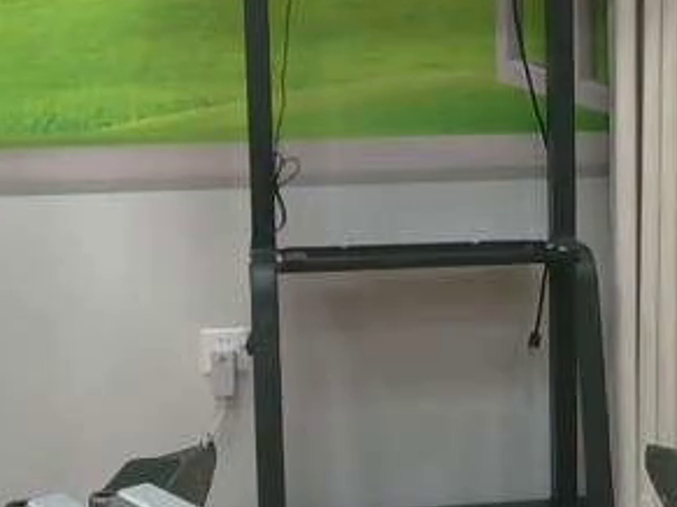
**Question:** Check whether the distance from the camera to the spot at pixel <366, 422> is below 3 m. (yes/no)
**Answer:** yes

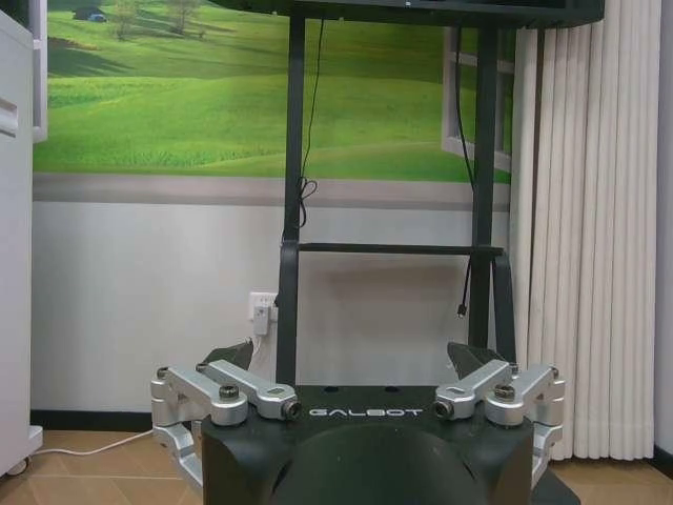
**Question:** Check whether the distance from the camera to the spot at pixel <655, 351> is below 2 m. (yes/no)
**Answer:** yes

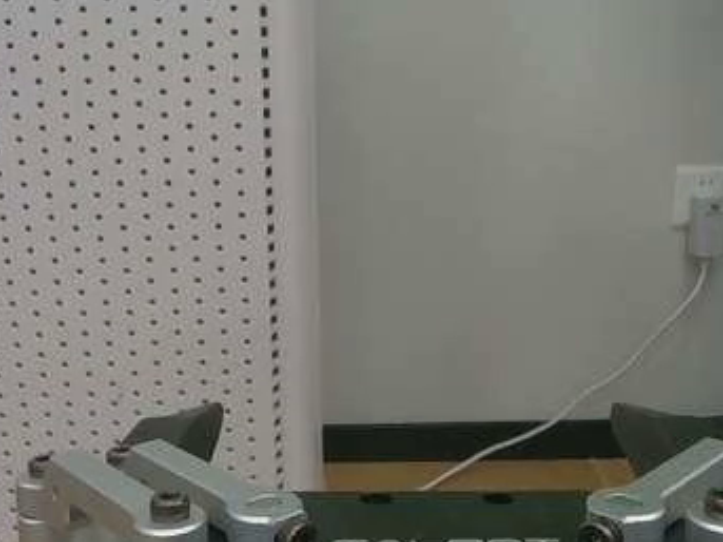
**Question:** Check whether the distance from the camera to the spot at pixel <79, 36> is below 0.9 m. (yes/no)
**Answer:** yes

